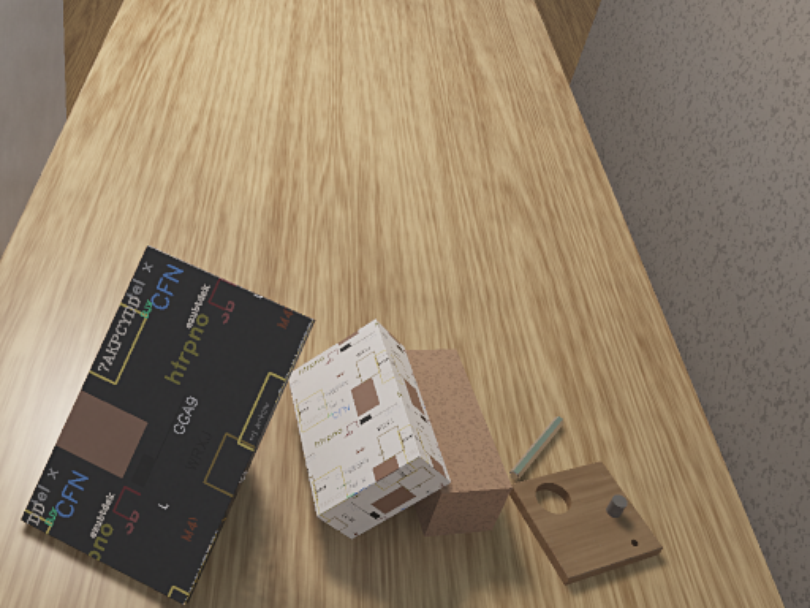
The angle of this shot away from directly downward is 51°.
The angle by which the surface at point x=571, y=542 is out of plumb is 90°.
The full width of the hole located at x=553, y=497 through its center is 1.0 inches.
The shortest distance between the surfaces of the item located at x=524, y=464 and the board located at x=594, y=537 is 0.2 inches.
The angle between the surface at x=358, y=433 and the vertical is 46°.
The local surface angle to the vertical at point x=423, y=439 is 45°.
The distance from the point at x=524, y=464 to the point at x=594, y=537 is 2.6 inches.
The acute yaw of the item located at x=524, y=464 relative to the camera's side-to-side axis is 55°.
